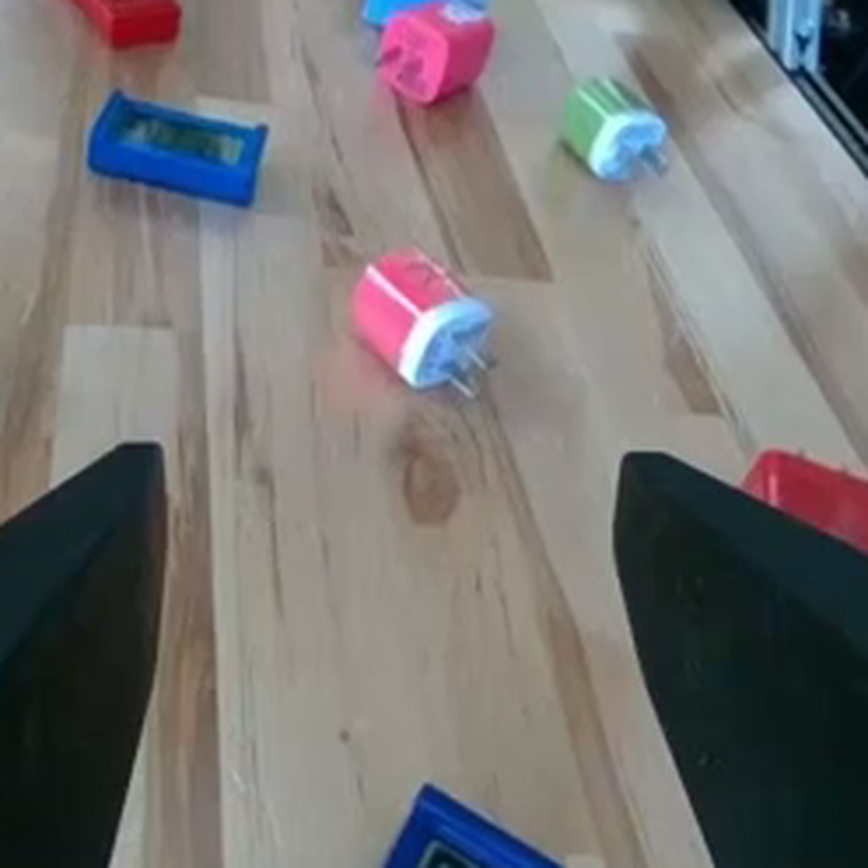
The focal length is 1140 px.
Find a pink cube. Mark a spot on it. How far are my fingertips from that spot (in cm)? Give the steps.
Where the fingertips would meet: at (395, 521), depth ≈ 11.0 cm
Pink cube: at (435, 50), depth ≈ 49.1 cm
Forward = object depth - fingertip depth = 49.1 - 11.0 = 38.1 cm
Right of the fingertips ≈ 5.3 cm
Down from the fingertips ≈ -13.7 cm
Straight-line distance = √(forward² + right² + down²) = √(38.1² + 5.3² + (-13.7)²) = 40.8 cm
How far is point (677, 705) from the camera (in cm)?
9.3
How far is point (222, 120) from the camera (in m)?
0.465
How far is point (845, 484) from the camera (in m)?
0.326
